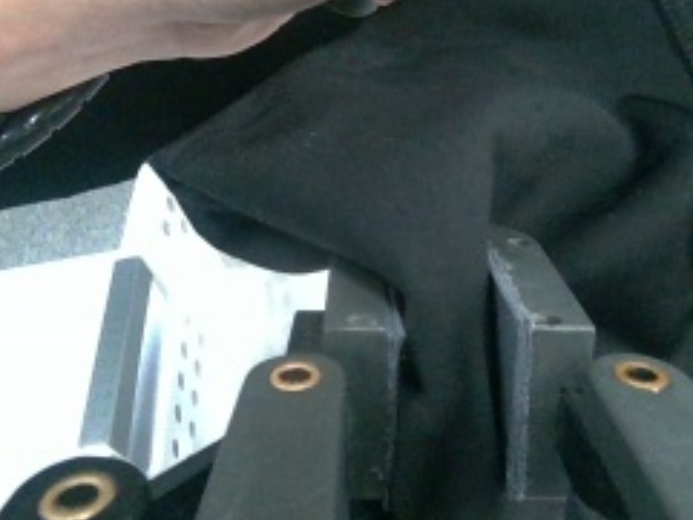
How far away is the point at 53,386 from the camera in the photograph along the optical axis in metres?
0.316

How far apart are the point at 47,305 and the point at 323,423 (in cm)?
33.1

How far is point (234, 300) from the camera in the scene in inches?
12.49

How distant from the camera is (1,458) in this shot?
29.5 cm

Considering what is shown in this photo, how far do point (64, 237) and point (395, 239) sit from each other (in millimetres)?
1392

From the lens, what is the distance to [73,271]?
0.364 metres

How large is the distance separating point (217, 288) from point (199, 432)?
0.076 meters

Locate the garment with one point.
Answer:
[631, 156]

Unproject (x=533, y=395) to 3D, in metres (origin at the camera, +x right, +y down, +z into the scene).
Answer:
(0.022, 0.016, 0.073)

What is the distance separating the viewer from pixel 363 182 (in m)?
0.087

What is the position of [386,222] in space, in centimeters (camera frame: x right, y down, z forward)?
(0.6, -0.5, 8.5)

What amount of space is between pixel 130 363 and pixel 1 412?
0.130m

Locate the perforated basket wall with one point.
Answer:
[173,328]

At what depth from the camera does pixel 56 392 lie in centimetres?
31.3

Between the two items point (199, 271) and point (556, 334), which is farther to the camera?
point (199, 271)

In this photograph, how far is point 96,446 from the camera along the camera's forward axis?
198 mm

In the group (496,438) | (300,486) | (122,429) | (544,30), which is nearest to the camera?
(300,486)

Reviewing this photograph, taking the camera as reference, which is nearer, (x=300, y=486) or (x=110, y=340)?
(x=300, y=486)

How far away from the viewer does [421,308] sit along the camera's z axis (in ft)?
0.267
